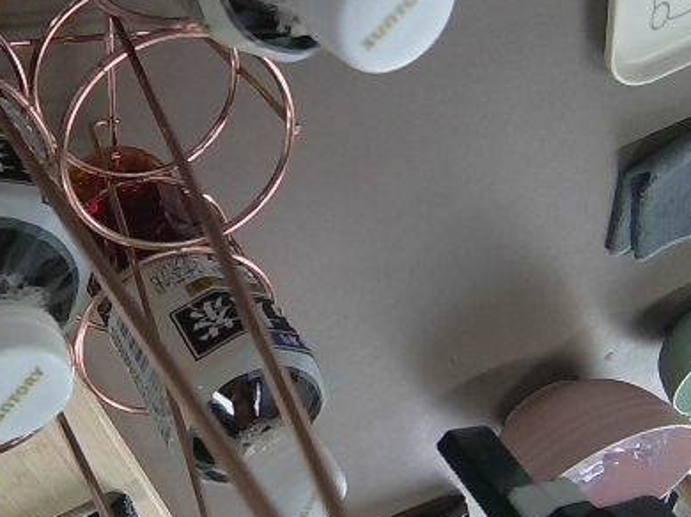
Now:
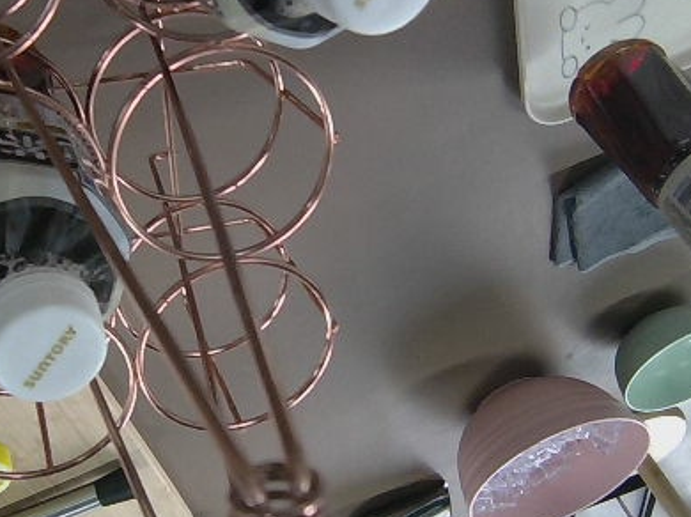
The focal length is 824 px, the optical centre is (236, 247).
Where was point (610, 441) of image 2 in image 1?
[653, 449]
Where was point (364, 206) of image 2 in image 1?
[413, 185]
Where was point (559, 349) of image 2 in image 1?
[598, 348]
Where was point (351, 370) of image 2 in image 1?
[379, 378]
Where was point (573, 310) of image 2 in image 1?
[620, 304]
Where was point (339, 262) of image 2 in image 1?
[378, 253]
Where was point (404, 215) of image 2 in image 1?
[457, 195]
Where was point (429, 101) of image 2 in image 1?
[500, 55]
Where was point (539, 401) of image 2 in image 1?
[588, 408]
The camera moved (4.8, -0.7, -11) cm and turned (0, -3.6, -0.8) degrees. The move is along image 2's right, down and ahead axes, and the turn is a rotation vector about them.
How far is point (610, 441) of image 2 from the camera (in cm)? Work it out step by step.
Match in image 1: (653, 449)
Lens distortion: small
Without the rotation = (653, 449) rotated by (0, 3.6, 0.8) degrees = (717, 462)
Disparity in x = 717 - 610 = 107 px
Pixels from centre = 717 - 236 = 481 px
Depth = (focal length × move right - pixels from centre × move ahead) / disparity = (824 × 4.8 - 481 × (-11)) / 107 = (3955.2 - (-5291)) / 107 = 9246.2 / 107 = 86.4 cm
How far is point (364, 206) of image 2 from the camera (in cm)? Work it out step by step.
Match in image 1: (413, 185)
Lens distortion: small
Without the rotation = (413, 185) rotated by (0, 3.6, 0.8) degrees = (469, 187)
Disparity in x = 469 - 364 = 105 px
Pixels from centre = 469 - 236 = 233 px
Depth = (focal length × move right - pixels from centre × move ahead) / disparity = (824 × 4.8 - 233 × (-11)) / 105 = (3955.2 - (-2563)) / 105 = 6518.2 / 105 = 62.1 cm
